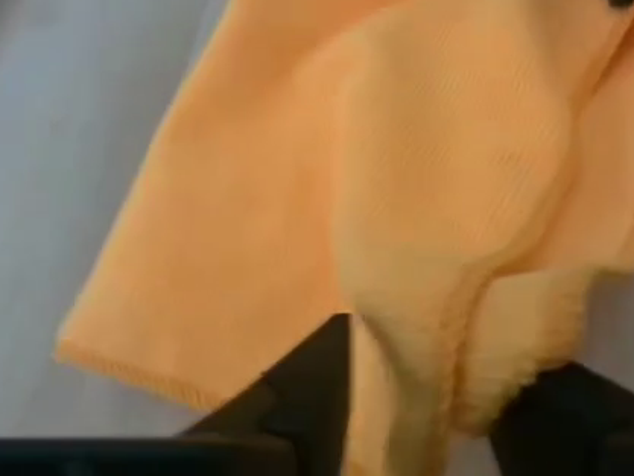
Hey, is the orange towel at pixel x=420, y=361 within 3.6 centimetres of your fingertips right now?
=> Yes.
